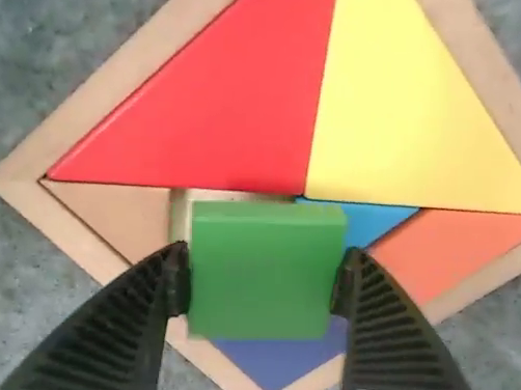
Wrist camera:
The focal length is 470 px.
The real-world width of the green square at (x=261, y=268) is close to 1.4 inches.
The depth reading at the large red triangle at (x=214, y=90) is 4.5 inches.
